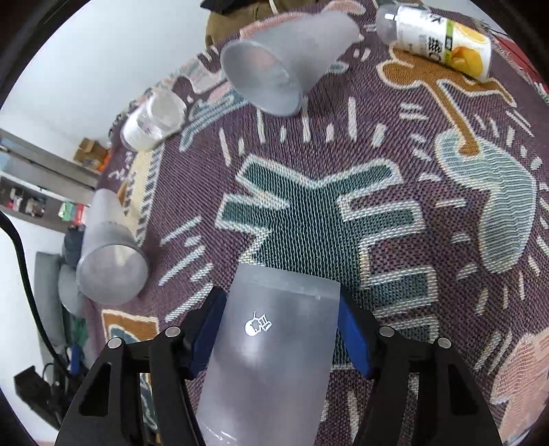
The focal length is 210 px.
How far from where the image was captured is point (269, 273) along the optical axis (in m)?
0.107

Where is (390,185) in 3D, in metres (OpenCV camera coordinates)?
(0.076, -0.034, 0.127)

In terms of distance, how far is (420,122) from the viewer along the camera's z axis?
0.124 meters

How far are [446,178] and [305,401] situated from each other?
16.1 cm

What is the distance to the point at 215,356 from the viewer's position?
8.8 cm

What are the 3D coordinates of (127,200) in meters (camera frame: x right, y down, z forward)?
(-0.241, -0.057, 0.272)

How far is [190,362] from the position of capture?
0.063 m

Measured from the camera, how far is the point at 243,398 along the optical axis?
0.077m

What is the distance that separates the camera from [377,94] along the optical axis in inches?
5.64

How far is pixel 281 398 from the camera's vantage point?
7.7 cm

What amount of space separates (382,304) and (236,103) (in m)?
0.249

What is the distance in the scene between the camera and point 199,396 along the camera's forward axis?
14.7 cm

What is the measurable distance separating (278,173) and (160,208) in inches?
5.99

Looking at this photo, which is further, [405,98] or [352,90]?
[352,90]

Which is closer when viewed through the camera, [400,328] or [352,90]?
[400,328]

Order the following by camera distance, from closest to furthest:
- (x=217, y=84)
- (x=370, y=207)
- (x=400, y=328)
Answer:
(x=400, y=328) → (x=370, y=207) → (x=217, y=84)

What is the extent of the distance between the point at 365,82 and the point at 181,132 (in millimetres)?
237
